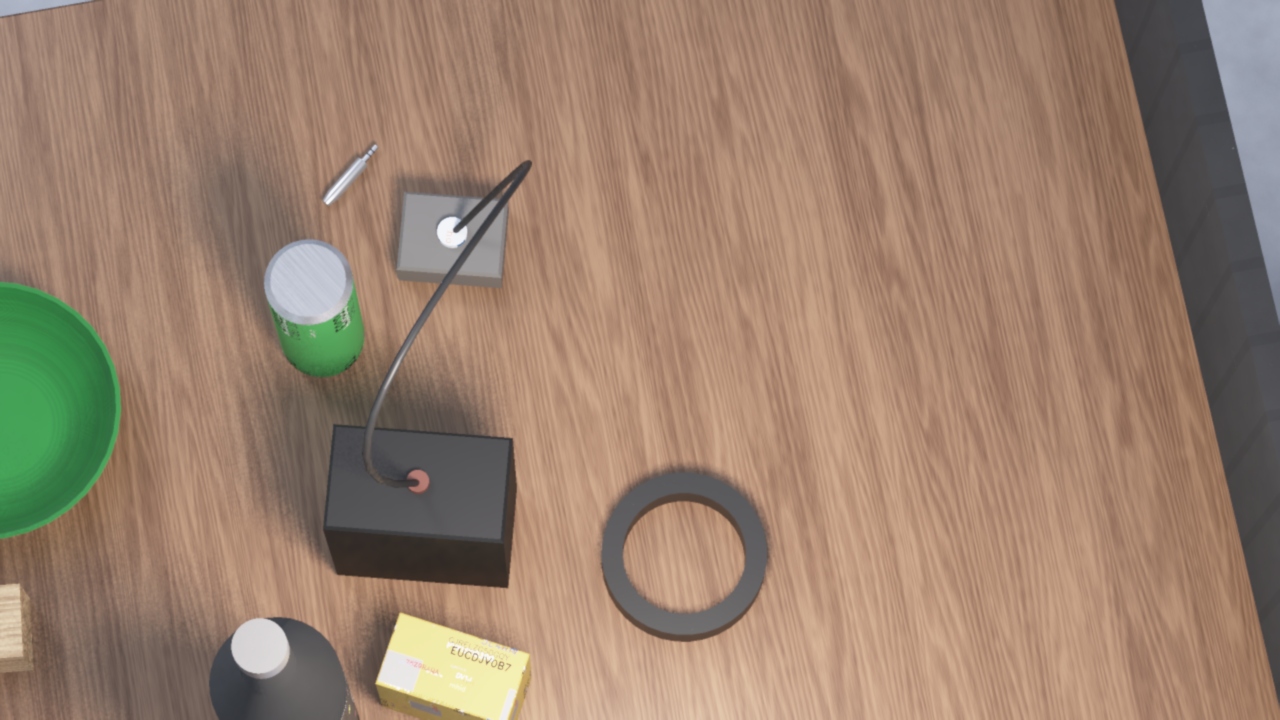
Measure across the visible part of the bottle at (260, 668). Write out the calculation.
Physical span: about 7.3 cm
Edges: (211, 668), (341, 668)
Span in the image = 341 - 211 = 130 px
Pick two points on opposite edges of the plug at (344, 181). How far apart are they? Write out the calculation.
Physical span: about 4.9 cm
Edges: (325, 203), (376, 146)
Span in the image = sqrt((376 - 325)^2 + (203 - 146)^2) = 76 px
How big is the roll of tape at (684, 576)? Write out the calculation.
Physical span: about 10.5 cm
Edges: (684, 473), (684, 641)
Span in the image = 641 - 473 = 168 px
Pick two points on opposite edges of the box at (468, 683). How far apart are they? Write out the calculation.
Physical span: about 8.6 cm
Edges: (385, 657), (523, 701)
Span in the image = sqrt((523 - 385)^2 + (701 - 657)^2) = 145 px
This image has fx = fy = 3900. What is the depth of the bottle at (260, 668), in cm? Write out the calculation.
Distance from the camera = focal length * physical span / span in the image = 3900 * 7.3 / 130 = 219.0 cm
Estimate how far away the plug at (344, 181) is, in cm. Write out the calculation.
Distance from the camera = focal length * physical span / span in the image = 3900 * 4.9 / 76 = 251.4 cm
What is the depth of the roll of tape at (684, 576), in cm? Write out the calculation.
Distance from the camera = focal length * physical span / span in the image = 3900 * 10.5 / 168 = 243.8 cm
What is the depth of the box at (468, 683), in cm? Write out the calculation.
Distance from the camera = focal length * physical span / span in the image = 3900 * 8.6 / 145 = 231.3 cm
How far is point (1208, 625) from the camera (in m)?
2.417
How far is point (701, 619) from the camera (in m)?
2.390
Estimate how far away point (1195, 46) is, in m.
2.348
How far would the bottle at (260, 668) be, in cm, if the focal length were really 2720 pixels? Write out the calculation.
Distance from the camera = focal length * physical span / span in the image = 2720 * 7.3 / 130 = 152.7 cm
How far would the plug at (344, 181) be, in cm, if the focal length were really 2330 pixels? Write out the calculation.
Distance from the camera = focal length * physical span / span in the image = 2330 * 4.9 / 76 = 150.2 cm
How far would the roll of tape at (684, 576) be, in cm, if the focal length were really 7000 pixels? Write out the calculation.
Distance from the camera = focal length * physical span / span in the image = 7000 * 10.5 / 168 = 437.5 cm
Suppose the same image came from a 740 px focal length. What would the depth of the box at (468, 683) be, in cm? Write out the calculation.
Distance from the camera = focal length * physical span / span in the image = 740 * 8.6 / 145 = 43.9 cm
